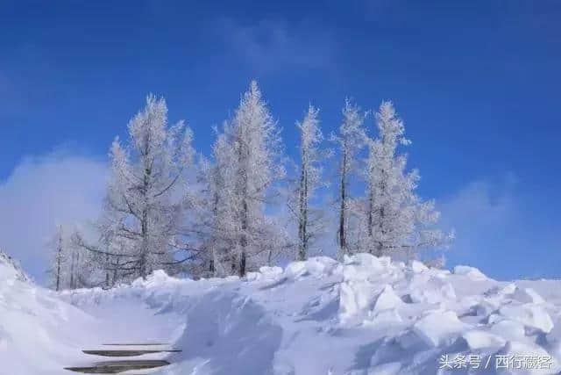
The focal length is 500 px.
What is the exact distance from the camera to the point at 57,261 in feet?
104

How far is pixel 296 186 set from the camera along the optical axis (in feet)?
59.2

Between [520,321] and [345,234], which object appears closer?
[520,321]

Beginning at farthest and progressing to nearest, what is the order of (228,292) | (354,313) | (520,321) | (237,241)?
(237,241)
(228,292)
(354,313)
(520,321)

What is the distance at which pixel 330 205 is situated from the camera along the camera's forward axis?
58.8 feet

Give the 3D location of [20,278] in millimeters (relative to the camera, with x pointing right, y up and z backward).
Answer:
(-4664, -1636, -8984)

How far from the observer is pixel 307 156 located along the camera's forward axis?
18.2 meters

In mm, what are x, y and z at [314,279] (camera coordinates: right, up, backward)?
(465, -1268, -6898)

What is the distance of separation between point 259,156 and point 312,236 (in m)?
3.48

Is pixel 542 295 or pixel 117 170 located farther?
pixel 117 170

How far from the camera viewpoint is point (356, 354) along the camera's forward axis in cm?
424

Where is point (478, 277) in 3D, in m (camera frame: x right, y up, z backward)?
(2.60, -1.19, -6.59)

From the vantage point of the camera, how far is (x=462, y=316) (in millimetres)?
4629

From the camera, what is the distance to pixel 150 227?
1775 centimetres

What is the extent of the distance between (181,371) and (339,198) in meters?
12.5

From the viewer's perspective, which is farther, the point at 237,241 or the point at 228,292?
the point at 237,241

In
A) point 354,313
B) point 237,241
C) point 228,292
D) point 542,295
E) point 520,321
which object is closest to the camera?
point 520,321

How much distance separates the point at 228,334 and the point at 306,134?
490 inches

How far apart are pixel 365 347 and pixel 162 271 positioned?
8716 millimetres

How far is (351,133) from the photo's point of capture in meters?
18.4

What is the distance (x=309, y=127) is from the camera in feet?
60.5

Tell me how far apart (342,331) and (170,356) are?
10.5ft

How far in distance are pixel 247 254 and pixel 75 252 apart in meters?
19.0
